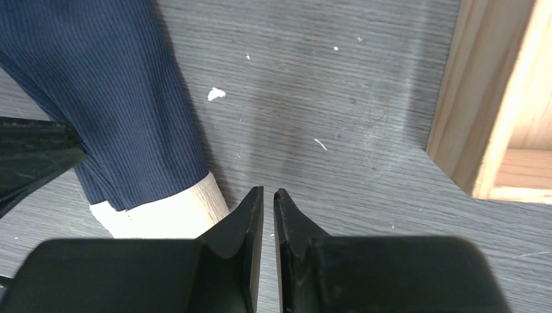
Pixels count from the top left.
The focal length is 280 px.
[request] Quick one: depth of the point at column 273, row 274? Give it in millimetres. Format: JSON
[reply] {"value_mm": 200}
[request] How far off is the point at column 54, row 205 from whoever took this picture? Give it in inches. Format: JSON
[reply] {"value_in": 7.9}
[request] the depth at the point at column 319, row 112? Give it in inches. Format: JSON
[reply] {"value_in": 6.0}
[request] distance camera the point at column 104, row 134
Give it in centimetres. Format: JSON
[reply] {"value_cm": 14.6}
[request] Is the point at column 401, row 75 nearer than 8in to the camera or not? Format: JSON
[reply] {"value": true}
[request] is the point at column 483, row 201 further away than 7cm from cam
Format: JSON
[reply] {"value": true}
